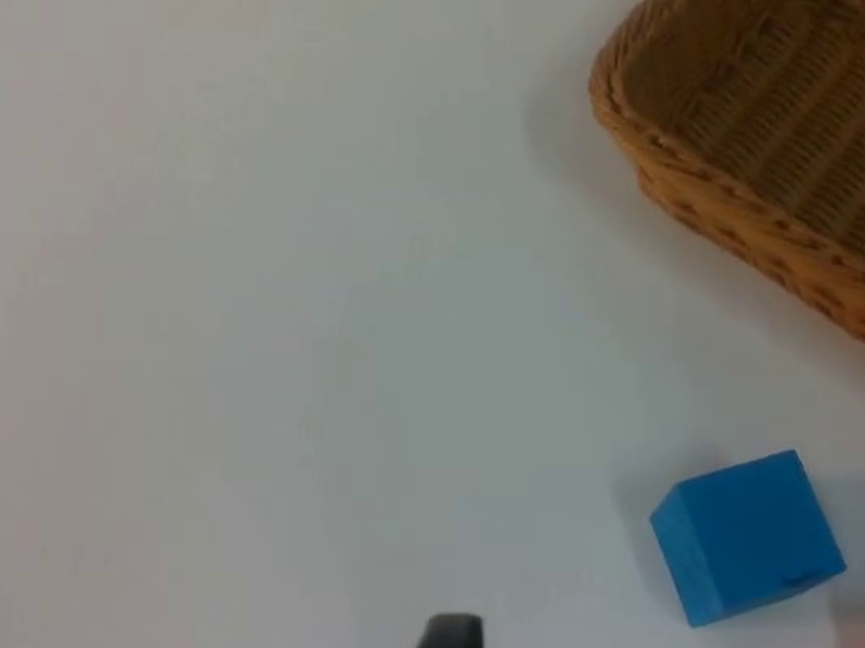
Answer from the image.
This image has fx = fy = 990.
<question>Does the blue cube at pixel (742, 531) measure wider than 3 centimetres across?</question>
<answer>Yes</answer>
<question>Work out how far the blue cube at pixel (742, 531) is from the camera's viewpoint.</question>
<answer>About 36.7 centimetres</answer>
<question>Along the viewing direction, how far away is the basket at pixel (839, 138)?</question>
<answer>About 48.4 centimetres</answer>
